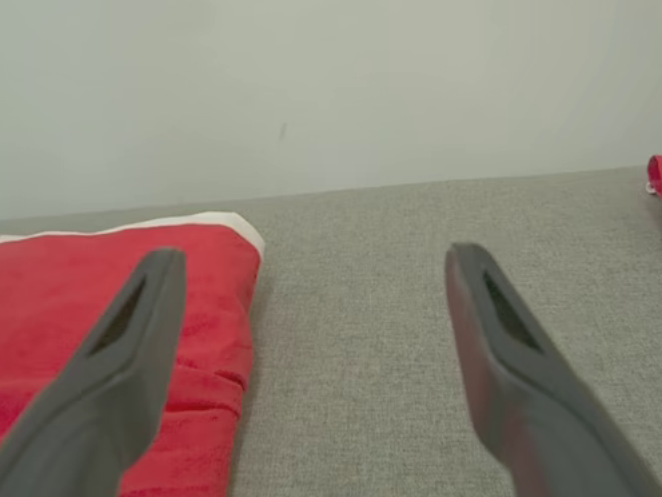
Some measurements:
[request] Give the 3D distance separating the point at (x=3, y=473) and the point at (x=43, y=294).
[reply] Approximately 23.1 centimetres.
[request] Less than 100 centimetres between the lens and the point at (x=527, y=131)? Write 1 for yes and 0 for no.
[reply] 1
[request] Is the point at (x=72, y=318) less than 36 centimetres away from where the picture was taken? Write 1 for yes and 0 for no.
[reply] 1
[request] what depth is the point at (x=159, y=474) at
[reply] The point at (x=159, y=474) sits about 22.0 centimetres away.
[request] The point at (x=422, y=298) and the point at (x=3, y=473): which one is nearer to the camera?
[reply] The point at (x=3, y=473) is closest.
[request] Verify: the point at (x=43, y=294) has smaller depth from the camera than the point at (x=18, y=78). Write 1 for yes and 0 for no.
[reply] 1
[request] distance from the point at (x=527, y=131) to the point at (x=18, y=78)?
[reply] I get 49.8 centimetres.
